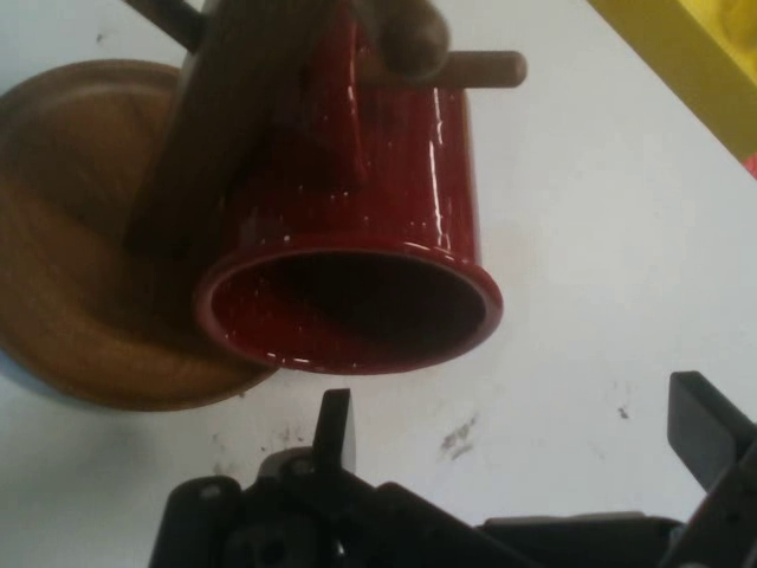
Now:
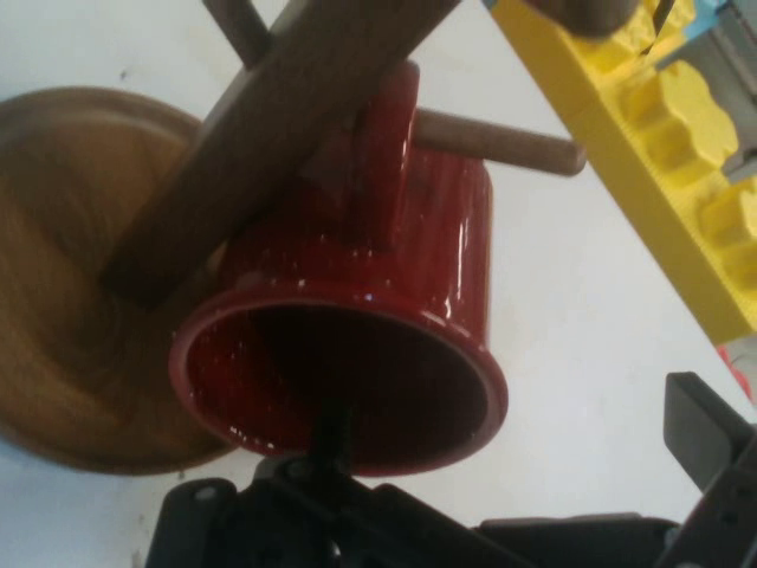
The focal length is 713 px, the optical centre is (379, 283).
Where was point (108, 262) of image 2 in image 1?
[128, 229]
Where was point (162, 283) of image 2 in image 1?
[180, 240]
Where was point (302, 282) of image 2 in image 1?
[287, 237]
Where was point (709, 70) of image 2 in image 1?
out of view
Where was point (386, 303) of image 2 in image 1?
[368, 240]
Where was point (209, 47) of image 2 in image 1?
out of view
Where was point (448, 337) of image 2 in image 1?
[434, 259]
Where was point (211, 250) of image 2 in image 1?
[211, 207]
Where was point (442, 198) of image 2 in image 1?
[408, 119]
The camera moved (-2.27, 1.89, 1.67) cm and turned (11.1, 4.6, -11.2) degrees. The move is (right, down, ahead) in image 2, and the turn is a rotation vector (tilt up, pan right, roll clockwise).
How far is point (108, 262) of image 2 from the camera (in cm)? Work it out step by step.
Match in image 1: (128, 229)
Lens distortion: small
Corrected for the turn = (128, 229) rotated by (-11.1, -4.6, 11.2) degrees = (65, 312)
Disparity in y = 312 - 262 = 50 px
Pixels from centre = 312 - 283 = 29 px
Depth = (focal length × move down - pixels from centre × move ahead) / disparity = (713 × 1.89 - 29 × 1.67) / 50 = (1347.57 - 48.43) / 50 = 1299.14 / 50 = 26.0 cm
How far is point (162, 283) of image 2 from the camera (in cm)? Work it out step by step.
Match in image 1: (180, 240)
Lens distortion: small
Corrected for the turn = (180, 240) rotated by (-11.1, -4.6, 11.2) degrees = (115, 334)
Disparity in y = 334 - 283 = 51 px
Pixels from centre = 334 - 283 = 51 px
Depth = (focal length × move down - pixels from centre × move ahead) / disparity = (713 × 1.89 - 51 × 1.67) / 51 = (1347.57 - 85.17) / 51 = 1262.4 / 51 = 24.8 cm
